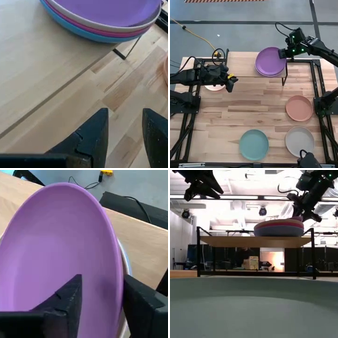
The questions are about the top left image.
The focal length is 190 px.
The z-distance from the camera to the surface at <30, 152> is 0.332 meters.
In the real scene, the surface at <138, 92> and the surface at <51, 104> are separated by 0.207 meters, point to point.
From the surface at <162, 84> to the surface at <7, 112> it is 0.399 meters.
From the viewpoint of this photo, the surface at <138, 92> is 0.453 meters away.
